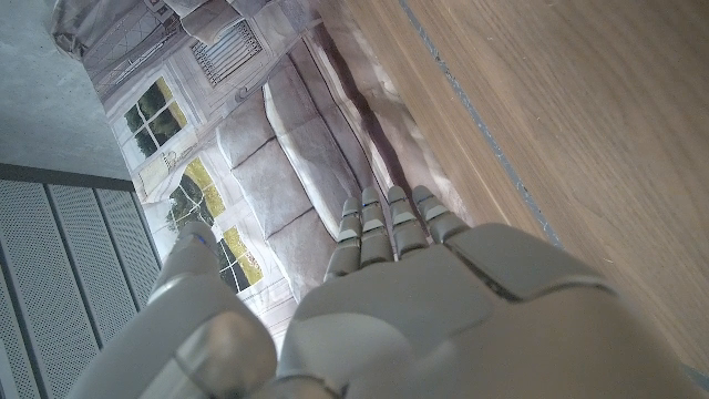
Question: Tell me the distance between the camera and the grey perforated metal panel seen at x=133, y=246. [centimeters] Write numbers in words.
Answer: one hundred thirty-nine centimetres

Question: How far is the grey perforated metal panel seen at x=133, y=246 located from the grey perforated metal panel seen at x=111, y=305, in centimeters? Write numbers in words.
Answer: thirty-two centimetres

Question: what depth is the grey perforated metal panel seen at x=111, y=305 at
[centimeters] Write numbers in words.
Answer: one hundred eighteen centimetres

